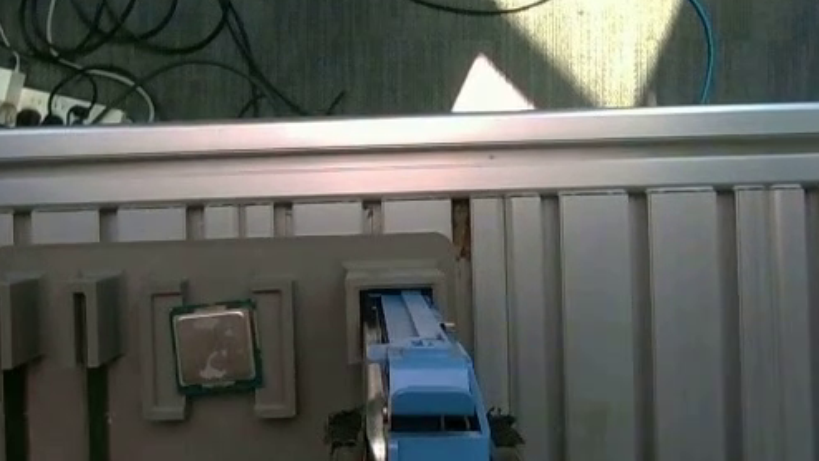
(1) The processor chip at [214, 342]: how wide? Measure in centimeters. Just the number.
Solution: 3.5
